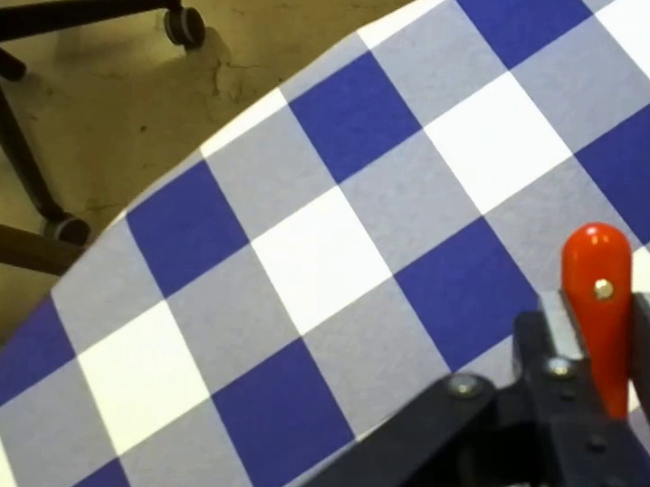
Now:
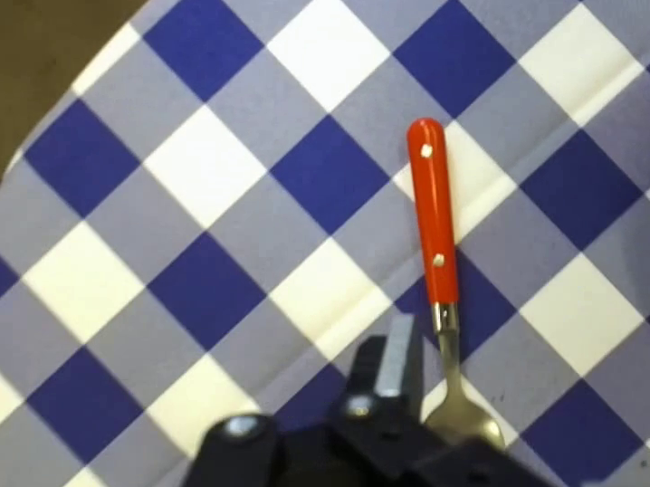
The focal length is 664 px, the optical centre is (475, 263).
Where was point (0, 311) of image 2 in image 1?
[40, 394]
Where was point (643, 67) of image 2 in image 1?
out of view
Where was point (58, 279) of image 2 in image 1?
[115, 366]
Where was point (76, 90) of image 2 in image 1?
[203, 152]
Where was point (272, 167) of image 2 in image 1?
[398, 272]
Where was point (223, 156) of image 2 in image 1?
[343, 248]
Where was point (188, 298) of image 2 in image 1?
[257, 421]
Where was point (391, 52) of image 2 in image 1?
[573, 153]
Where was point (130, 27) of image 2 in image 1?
[279, 92]
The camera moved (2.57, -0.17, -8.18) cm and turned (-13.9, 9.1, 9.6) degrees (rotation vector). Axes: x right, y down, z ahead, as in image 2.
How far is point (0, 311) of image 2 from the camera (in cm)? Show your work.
Match in image 1: (40, 394)
Lens distortion: small
Corrected for the turn = (40, 394) rotated by (13.9, -9.1, -9.6) degrees = (-92, 324)
Shift in x = -92 − 0 = -92 px
Pixels from centre = -92 − 475 = -567 px
Depth = (focal length × move right − pixels from centre × move ahead) ÷ shift = (664 × 2.57 − (-567) × (-8.18)) ÷ (-92) = (1706.48 − 4638.06) ÷ (-92) = -2931.58 ÷ (-92) = 31.9 cm
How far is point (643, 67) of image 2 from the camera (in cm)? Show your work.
Match in image 1: out of view, so can't triangulate
Estimated depth ≈ 30.9 cm
